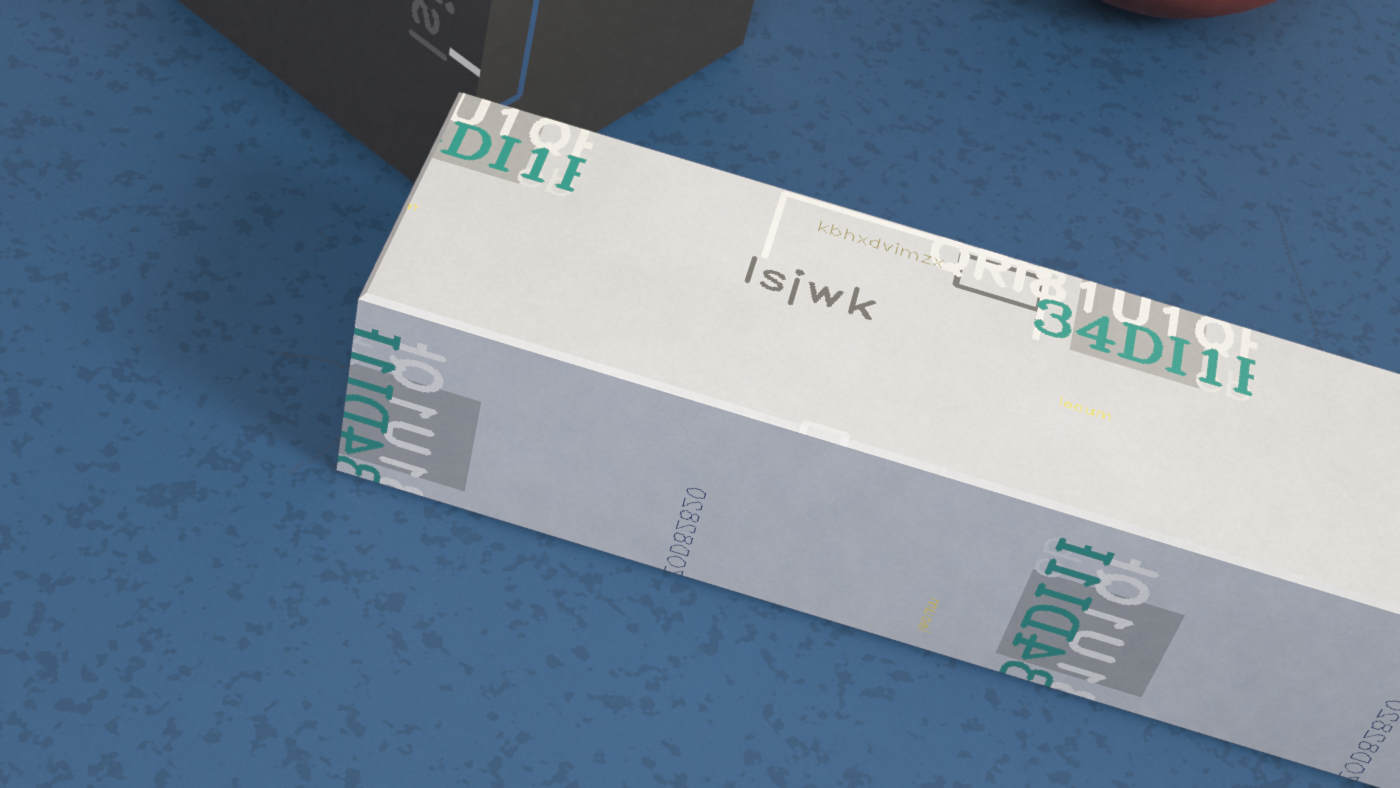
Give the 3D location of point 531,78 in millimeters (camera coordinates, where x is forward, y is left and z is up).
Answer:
(398, 27, 50)

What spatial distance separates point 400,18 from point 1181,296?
0.140 meters

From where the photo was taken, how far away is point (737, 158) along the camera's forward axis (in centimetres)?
43.1

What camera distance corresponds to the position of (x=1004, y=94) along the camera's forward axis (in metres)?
0.457

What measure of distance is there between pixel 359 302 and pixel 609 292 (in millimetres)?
35

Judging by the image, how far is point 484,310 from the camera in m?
0.342

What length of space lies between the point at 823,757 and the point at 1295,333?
0.428ft

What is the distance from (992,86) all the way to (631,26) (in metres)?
0.078

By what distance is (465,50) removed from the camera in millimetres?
385

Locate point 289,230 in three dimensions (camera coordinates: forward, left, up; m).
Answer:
(0.398, 0.065, 0.026)

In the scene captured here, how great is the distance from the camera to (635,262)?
0.354 m

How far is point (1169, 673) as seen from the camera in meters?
0.355

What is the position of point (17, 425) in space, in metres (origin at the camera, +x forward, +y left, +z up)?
(0.361, 0.098, -0.005)

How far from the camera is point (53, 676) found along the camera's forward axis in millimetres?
333

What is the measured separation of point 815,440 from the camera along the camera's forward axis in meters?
0.339

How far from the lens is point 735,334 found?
34.8cm

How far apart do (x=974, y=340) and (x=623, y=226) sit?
0.172ft

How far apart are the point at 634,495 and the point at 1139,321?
0.256 ft
